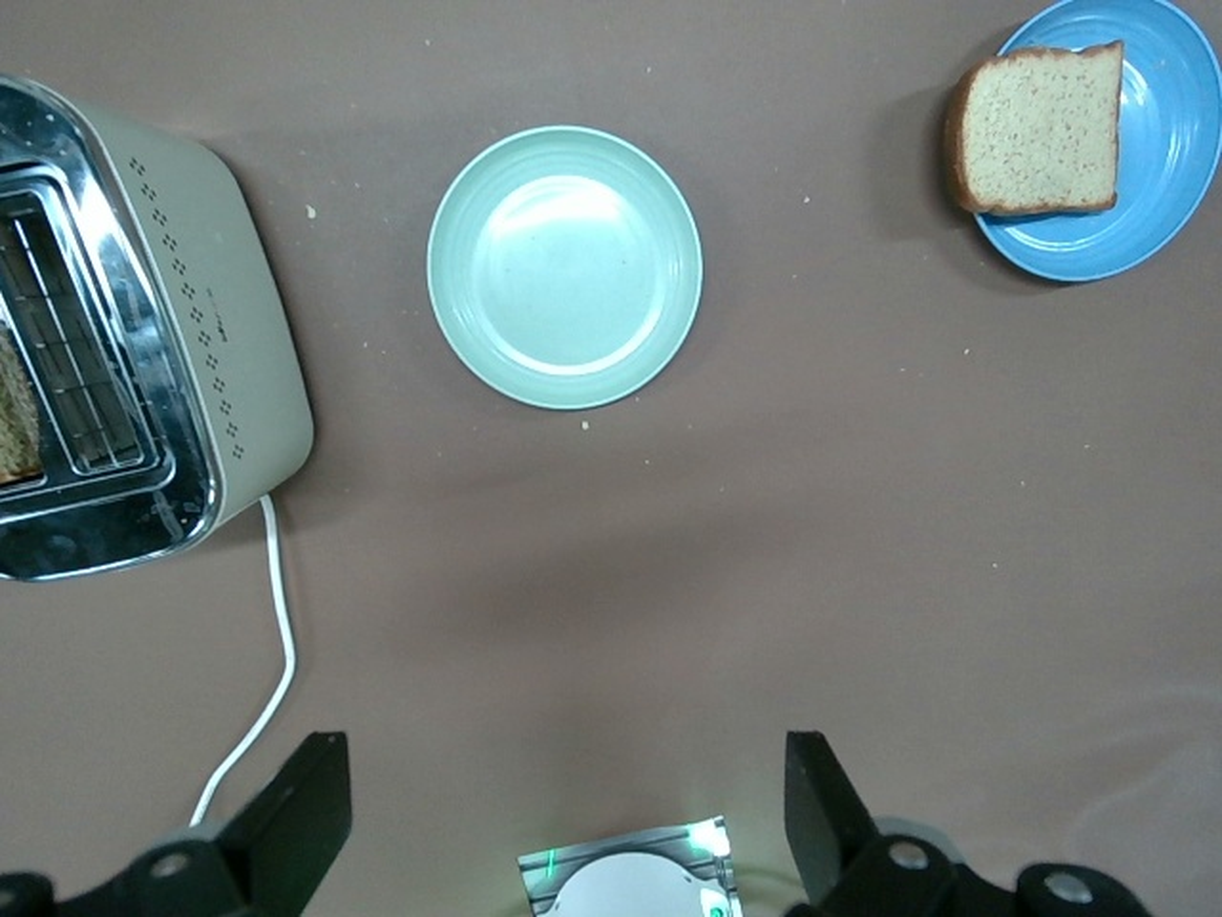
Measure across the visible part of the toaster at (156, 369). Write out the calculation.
Real span ≈ 24.5 cm
Edges: (156, 130), (156, 556)
Apparent span = 556 - 130 = 426 px
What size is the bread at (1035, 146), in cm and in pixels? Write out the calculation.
Real span ≈ 10.9 cm
Edges: (1031, 49), (1039, 213)
Apparent span = sqrt((1039 - 1031)^2 + (213 - 49)^2) = 164 px
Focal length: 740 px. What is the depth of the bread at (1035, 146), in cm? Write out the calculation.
Distance from the camera = focal length * real span / apparent span = 740 * 10.9 / 164 = 49.2 cm
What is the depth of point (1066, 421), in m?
0.617
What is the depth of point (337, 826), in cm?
14.4
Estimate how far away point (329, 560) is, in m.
0.601
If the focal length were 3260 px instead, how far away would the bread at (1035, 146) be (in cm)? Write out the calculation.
Distance from the camera = focal length * real span / apparent span = 3260 * 10.9 / 164 = 216.7 cm
